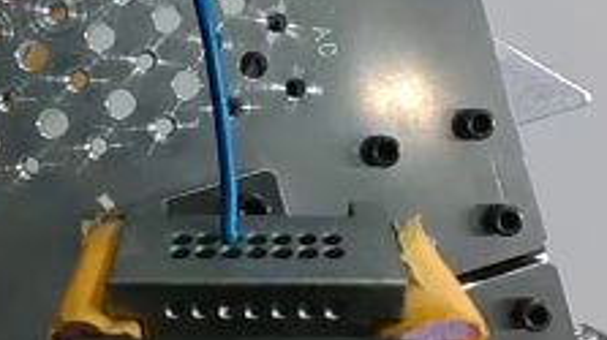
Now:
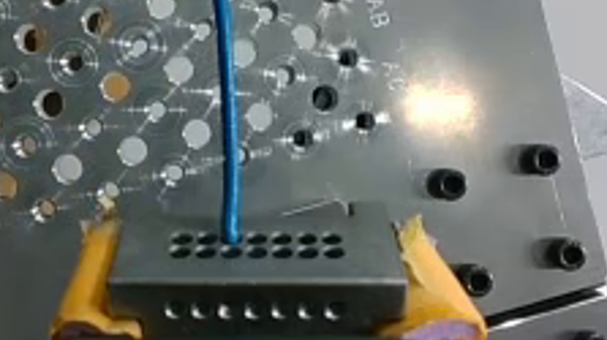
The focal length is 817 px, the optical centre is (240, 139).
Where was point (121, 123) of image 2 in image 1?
[39, 94]
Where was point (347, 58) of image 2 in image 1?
[275, 23]
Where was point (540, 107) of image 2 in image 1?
[473, 74]
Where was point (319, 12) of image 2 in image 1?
out of view
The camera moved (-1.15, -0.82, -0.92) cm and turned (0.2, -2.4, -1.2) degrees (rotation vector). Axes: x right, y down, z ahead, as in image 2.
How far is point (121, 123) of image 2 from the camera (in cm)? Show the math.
Same point in image 1: (39, 94)
Lens distortion: small
Without the rotation = (39, 94) rotated by (-0.2, 2.4, 1.2) degrees = (76, 93)
Disparity in x = 76 - 121 = -45 px
Pixels from centre = 76 - 240 = -164 px
Depth = (focal length * move right - pixels from centre * move ahead) / disparity = (817 * (-1.15) - (-164) * (-0.92)) / (-45) = (-939.55 - 150.88) / (-45) = -1090.43 / (-45) = 24.2 cm
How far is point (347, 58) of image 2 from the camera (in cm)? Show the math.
Same point in image 1: (275, 23)
Lens distortion: small
Without the rotation = (275, 23) rotated by (-0.2, 2.4, 1.2) degrees = (312, 27)
Disparity in x = 312 - 347 = -35 px
Pixels from centre = 312 - 240 = 72 px
Depth = (focal length * move right - pixels from centre * move ahead) / disparity = (817 * (-1.15) - 72 * (-0.92)) / (-35) = (-939.55 - (-66.24)) / (-35) = -873.31 / (-35) = 25.0 cm
